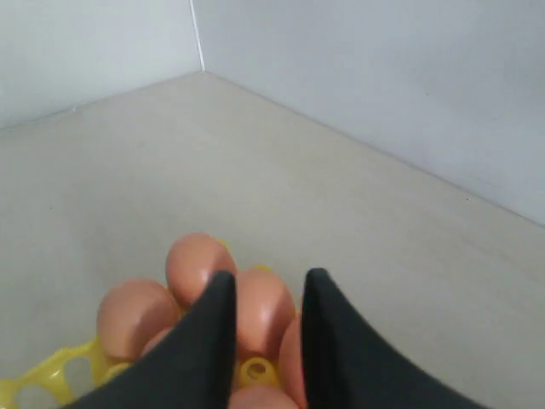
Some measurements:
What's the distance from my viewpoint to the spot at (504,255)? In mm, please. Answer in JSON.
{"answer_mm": 318}
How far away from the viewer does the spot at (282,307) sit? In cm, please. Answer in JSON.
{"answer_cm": 22.3}
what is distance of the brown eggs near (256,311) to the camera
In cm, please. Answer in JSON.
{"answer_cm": 21.9}
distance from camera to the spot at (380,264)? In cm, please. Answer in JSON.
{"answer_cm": 32.3}
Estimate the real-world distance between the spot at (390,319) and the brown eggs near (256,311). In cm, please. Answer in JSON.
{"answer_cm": 10.9}
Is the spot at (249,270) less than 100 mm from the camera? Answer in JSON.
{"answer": false}
